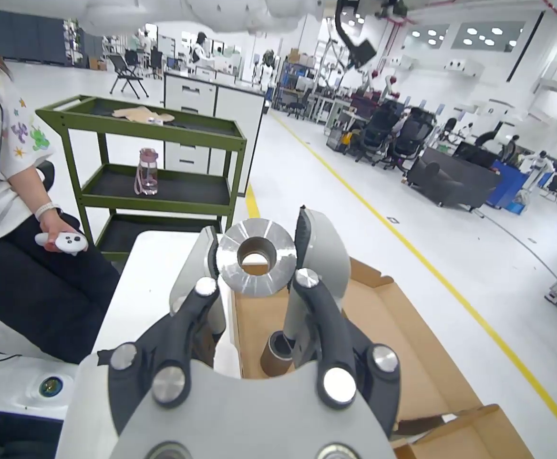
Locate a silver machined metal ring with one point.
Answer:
(253,282)

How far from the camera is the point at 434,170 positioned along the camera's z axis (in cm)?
292.2

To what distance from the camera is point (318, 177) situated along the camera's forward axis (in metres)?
2.788

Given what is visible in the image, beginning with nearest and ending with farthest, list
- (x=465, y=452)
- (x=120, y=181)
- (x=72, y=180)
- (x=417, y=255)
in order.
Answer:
(x=465, y=452) < (x=72, y=180) < (x=120, y=181) < (x=417, y=255)

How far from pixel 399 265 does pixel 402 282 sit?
0.638 feet

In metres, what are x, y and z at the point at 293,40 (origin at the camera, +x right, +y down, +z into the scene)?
(0.333, -4.236, 4.913)

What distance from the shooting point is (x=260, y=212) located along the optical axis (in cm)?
189.2

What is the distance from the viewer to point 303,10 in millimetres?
388

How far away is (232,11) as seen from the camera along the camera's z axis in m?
0.372

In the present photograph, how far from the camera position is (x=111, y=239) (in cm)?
108.4

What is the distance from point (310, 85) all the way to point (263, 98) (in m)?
4.286

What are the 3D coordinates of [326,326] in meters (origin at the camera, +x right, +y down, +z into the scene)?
(0.015, 0.031, 0.074)

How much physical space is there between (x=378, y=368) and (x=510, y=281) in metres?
2.664

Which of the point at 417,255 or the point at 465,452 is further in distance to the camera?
the point at 417,255

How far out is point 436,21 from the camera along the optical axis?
4.912m

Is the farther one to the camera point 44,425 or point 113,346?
point 44,425

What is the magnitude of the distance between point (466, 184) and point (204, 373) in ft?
11.557

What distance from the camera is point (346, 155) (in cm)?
396.0
